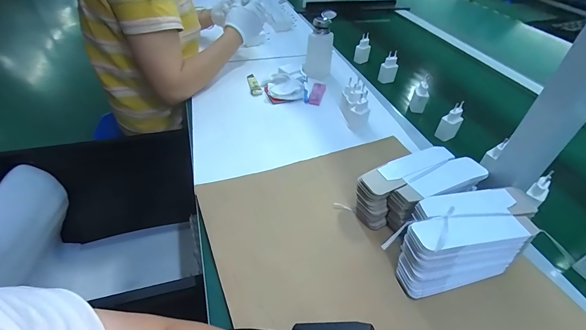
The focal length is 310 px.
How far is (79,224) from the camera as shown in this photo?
81.1 centimetres

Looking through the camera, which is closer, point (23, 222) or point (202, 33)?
point (23, 222)

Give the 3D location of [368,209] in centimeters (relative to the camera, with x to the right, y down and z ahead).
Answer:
(10.6, 6.2, 43.3)

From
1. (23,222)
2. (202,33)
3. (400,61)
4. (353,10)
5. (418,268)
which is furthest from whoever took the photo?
(400,61)

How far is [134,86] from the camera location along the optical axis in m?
0.705

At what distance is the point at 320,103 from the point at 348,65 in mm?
315

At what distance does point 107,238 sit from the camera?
879 millimetres

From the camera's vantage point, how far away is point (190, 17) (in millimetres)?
709

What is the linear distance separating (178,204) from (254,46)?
50.9 centimetres

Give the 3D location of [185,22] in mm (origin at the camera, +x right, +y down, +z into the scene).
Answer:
(-250, -332, 705)

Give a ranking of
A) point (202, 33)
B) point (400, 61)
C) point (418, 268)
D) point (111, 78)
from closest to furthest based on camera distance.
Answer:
point (418, 268) → point (111, 78) → point (202, 33) → point (400, 61)

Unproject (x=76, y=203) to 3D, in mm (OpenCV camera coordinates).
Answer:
(-555, 99, 777)

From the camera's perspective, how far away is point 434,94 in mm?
2026

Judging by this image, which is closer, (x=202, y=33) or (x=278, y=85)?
(x=278, y=85)

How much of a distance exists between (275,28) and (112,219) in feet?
2.628

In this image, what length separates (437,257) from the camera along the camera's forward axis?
0.349m

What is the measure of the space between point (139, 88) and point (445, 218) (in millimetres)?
680

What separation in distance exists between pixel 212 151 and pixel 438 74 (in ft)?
5.748

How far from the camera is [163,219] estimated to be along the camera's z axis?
89.1 cm

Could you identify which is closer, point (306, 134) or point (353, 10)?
point (306, 134)

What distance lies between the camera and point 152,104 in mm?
743

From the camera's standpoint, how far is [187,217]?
3.030ft

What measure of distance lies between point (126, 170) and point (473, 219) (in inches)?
28.91
